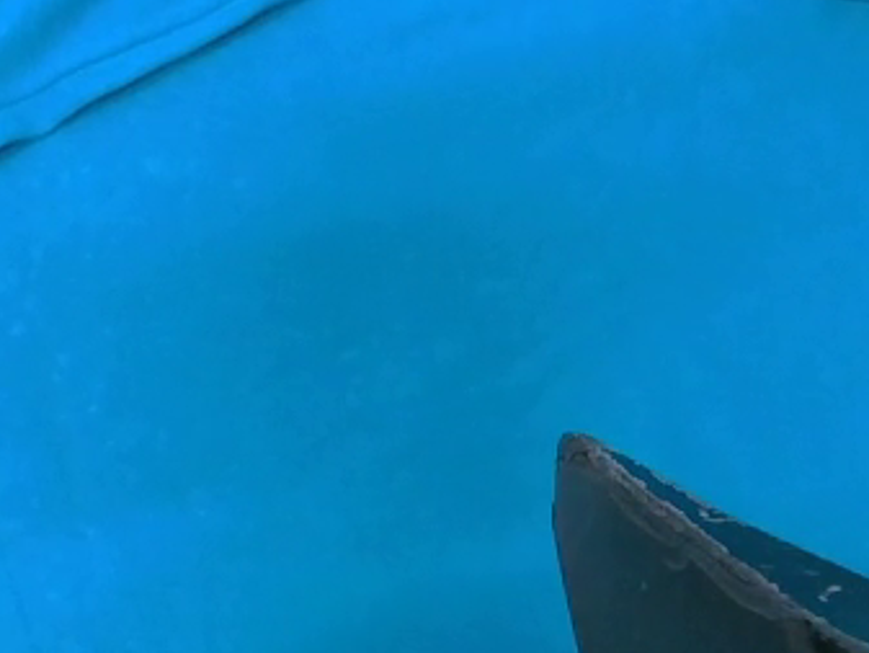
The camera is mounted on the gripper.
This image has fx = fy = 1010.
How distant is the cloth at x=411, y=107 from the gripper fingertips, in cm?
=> 21.1
